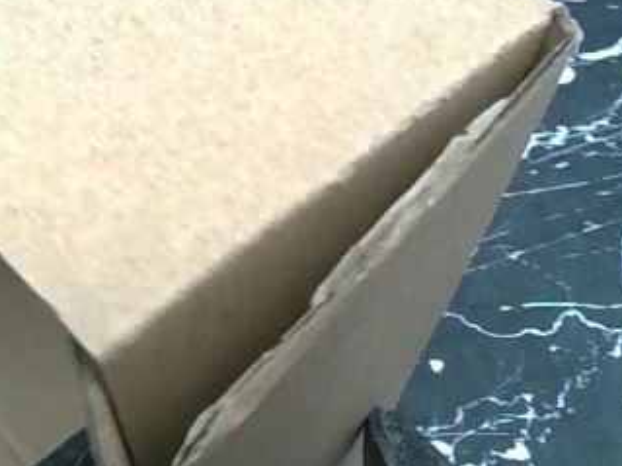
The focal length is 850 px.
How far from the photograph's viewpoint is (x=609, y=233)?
0.306 metres

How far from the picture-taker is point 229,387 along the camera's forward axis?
0.336 ft

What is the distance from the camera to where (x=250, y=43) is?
0.100 meters

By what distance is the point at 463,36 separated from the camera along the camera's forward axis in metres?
0.102

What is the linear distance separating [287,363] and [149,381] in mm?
19

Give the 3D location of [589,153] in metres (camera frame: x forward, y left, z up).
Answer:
(0.329, -0.106, 0.030)

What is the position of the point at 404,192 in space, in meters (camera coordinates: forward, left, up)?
(0.105, -0.011, 0.005)

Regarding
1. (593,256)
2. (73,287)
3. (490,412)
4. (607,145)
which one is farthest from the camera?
(607,145)

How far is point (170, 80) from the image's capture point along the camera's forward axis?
0.097 metres

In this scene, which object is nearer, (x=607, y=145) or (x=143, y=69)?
(x=143, y=69)

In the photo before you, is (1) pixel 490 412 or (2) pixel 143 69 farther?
(1) pixel 490 412

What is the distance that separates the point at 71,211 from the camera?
0.086 metres

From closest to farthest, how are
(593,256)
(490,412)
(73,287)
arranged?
(73,287)
(490,412)
(593,256)

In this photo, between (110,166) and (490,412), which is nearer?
(110,166)

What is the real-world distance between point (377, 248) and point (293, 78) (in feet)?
0.071

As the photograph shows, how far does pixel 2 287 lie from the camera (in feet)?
0.899

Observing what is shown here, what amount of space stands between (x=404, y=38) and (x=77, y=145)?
0.040 meters

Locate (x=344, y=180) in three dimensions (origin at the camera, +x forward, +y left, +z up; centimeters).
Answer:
(9.3, -0.4, 0.5)

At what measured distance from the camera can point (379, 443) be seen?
125mm

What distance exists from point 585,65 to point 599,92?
0.016 meters

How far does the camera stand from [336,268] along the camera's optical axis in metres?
0.102

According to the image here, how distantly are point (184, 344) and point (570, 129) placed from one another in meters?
0.278

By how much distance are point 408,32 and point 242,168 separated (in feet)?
0.089
